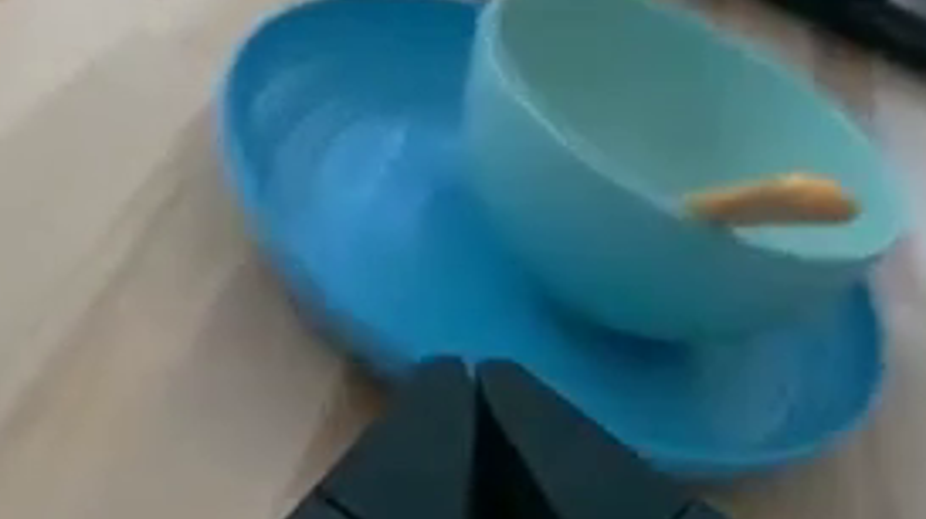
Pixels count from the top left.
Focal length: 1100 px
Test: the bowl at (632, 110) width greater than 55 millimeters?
Yes
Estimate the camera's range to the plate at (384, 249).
37.2 centimeters
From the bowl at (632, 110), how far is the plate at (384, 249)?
11.6 centimeters
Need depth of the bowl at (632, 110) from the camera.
41.8 centimeters
